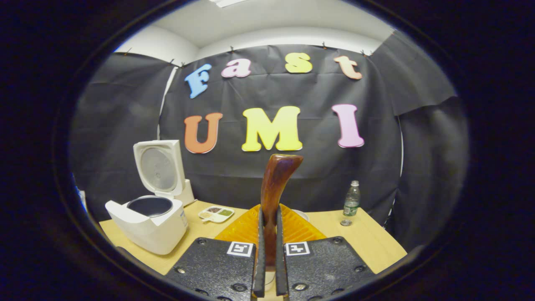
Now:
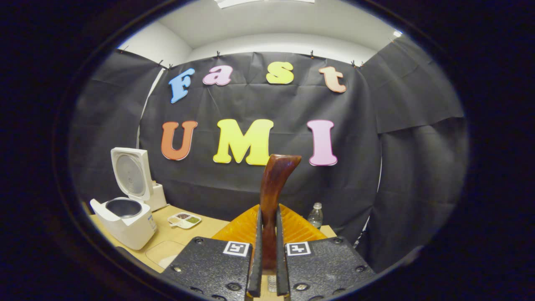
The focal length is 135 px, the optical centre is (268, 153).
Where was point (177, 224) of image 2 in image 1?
[210, 218]
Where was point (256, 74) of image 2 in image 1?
[274, 65]
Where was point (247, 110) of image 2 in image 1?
[272, 99]
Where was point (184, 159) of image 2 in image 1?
[211, 151]
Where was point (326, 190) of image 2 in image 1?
[355, 172]
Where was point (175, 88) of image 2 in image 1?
[193, 83]
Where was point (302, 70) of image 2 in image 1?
[318, 60]
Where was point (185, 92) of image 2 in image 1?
[205, 86]
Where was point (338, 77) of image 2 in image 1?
[353, 66]
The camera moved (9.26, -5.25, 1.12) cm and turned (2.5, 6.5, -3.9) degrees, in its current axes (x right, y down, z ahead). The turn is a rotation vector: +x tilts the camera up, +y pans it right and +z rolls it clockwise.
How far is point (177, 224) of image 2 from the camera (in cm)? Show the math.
Match in image 1: (210, 218)
Lens distortion: too large to triangulate
Estimated depth ≈ 47.2 cm
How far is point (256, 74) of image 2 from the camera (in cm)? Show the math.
Match in image 1: (274, 65)
Lens distortion: too large to triangulate
Estimated depth ≈ 83.2 cm
